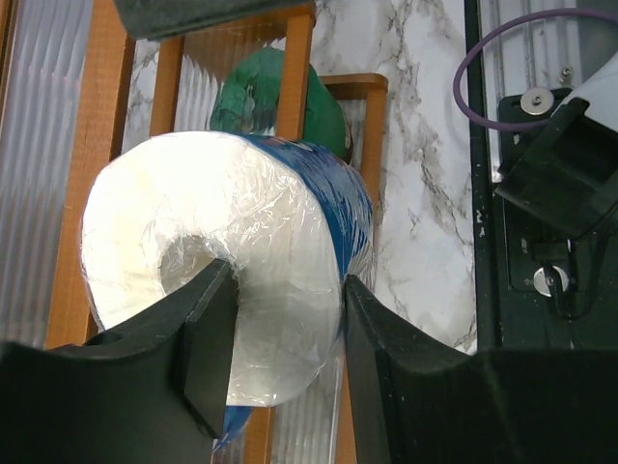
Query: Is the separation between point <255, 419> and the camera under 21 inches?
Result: Yes
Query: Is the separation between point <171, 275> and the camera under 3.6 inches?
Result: No
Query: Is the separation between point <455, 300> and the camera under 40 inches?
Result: Yes
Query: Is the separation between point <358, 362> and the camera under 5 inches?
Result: Yes
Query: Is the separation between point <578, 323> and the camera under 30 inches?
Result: Yes
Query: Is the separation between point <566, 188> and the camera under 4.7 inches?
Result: No
